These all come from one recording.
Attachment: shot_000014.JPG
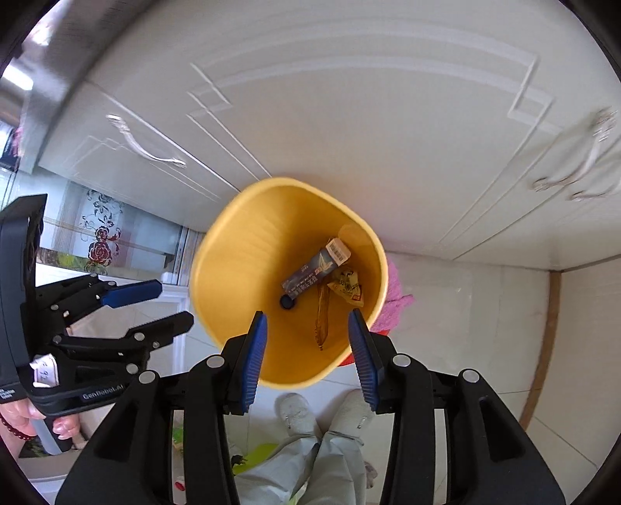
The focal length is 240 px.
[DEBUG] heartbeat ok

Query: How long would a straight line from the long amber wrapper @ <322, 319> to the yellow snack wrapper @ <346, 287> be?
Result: 2.6 inches
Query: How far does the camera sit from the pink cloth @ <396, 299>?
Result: 17.1 inches
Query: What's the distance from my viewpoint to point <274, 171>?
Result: 10.8 inches
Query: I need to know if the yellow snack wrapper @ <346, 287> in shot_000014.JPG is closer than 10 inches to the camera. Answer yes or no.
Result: No
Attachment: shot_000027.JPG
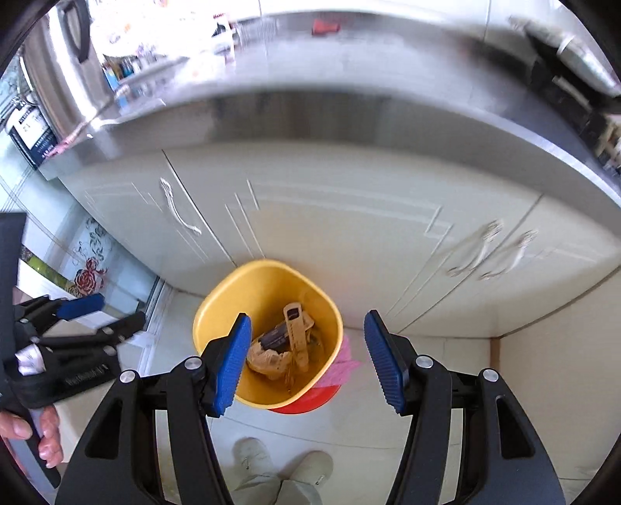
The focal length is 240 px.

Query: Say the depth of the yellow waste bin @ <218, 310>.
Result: 15.3 inches
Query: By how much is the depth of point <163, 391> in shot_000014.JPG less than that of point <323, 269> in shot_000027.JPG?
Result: 13.6 inches
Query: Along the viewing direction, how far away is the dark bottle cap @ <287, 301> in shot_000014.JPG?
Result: 17.9 inches
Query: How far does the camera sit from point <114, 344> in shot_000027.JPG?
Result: 4.3 inches
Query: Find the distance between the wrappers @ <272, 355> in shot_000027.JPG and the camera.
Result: 18.0 inches
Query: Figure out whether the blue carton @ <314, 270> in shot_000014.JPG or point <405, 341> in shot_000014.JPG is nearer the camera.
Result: The blue carton @ <314, 270> in shot_000014.JPG
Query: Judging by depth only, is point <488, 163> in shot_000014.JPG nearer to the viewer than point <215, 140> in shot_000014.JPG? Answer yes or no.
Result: Yes
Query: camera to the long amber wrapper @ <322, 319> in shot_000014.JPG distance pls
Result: 15.7 inches
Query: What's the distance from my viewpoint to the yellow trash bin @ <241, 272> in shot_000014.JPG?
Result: 14.3 inches
